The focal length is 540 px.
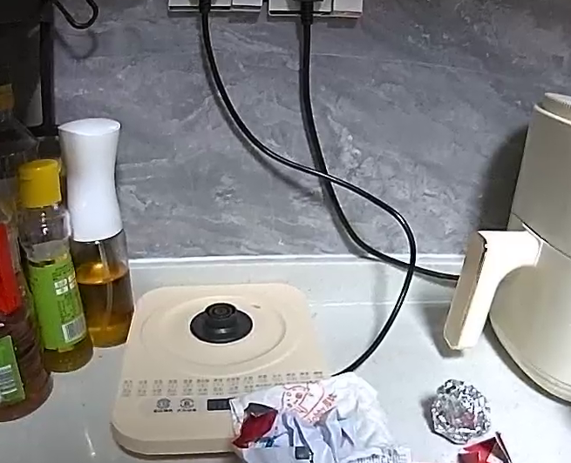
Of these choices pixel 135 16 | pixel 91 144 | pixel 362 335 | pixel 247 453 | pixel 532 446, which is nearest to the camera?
pixel 247 453

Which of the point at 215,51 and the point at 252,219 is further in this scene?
the point at 252,219

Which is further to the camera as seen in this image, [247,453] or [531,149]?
[531,149]

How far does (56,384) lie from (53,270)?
10.4 centimetres

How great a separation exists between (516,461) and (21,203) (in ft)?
1.46

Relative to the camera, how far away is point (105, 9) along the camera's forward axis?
45.8 centimetres

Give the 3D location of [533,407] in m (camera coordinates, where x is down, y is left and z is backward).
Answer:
(0.151, -0.219, -0.418)

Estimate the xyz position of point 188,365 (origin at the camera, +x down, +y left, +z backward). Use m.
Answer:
(0.107, 0.081, -0.425)

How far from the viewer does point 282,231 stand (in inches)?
22.17

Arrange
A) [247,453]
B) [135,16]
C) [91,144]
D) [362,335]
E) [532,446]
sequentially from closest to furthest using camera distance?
1. [247,453]
2. [532,446]
3. [91,144]
4. [135,16]
5. [362,335]

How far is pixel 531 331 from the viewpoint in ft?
1.46

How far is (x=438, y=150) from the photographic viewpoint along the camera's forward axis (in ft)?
1.79

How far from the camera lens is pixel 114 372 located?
0.46m

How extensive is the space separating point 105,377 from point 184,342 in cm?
8.1

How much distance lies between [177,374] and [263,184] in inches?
8.51

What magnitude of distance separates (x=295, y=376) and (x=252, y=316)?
10.0 cm

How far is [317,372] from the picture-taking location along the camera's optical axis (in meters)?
0.42

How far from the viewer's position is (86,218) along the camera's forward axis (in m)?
0.46

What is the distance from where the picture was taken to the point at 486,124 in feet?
1.77

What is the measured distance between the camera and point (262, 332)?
1.558 feet

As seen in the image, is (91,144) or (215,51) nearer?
(91,144)

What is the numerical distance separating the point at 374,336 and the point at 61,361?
305 mm

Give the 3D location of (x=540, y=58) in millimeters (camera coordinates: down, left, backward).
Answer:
(-199, -267, -515)
